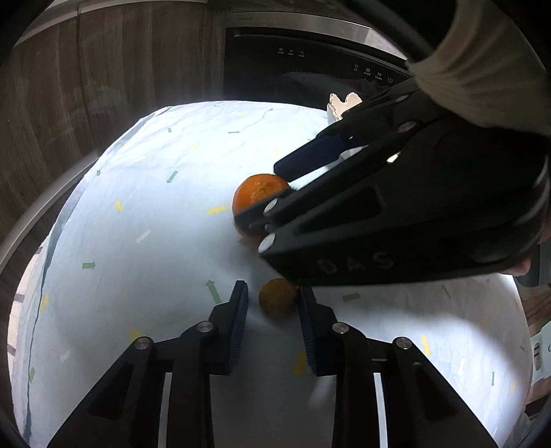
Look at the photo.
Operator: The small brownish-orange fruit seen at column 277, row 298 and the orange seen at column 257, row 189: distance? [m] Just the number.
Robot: 0.07
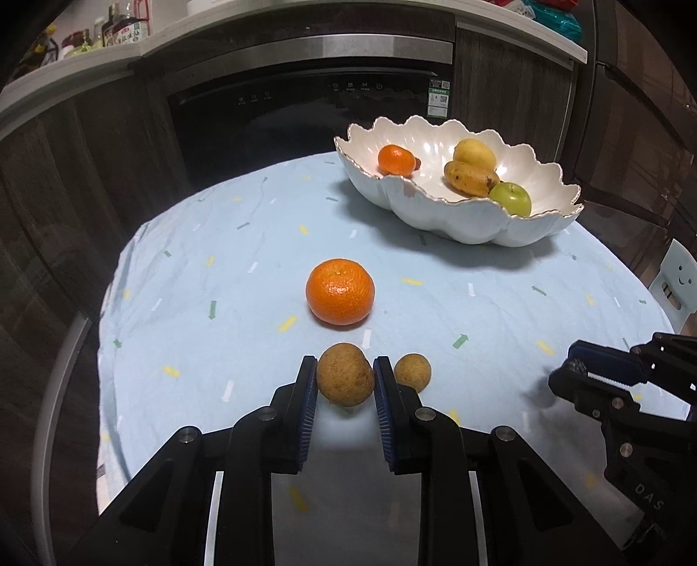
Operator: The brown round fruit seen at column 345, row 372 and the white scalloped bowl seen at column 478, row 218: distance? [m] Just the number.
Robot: 0.14
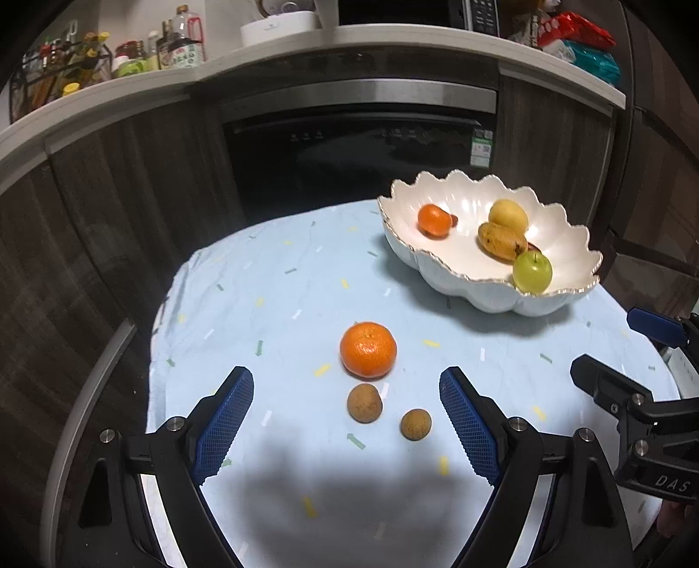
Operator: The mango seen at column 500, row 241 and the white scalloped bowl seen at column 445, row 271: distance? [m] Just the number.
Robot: 0.13
